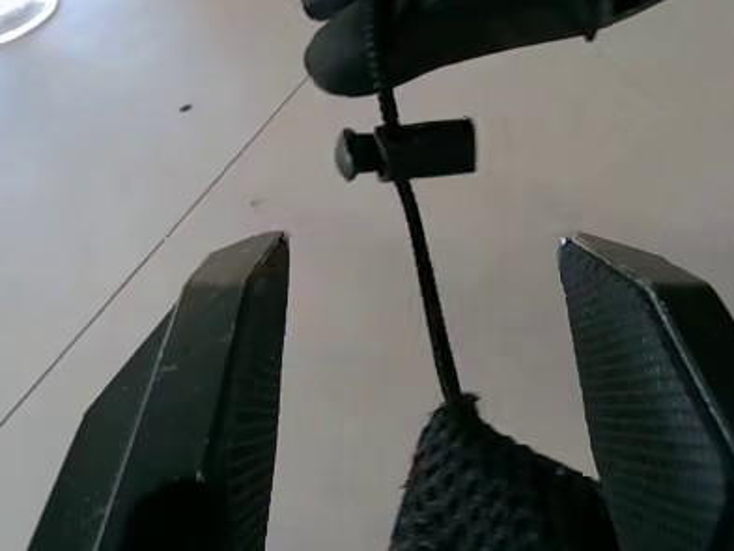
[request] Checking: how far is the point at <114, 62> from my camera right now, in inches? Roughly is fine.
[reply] It's roughly 13 in from the lens.
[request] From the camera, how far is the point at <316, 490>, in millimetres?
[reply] 170 mm.
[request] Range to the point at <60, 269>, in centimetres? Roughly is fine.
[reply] 24 cm or so.
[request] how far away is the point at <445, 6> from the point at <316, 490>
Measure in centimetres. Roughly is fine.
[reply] Looks like 11 cm.
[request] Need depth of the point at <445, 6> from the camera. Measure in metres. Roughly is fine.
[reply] Close to 0.10 m.
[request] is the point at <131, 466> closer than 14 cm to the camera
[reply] Yes
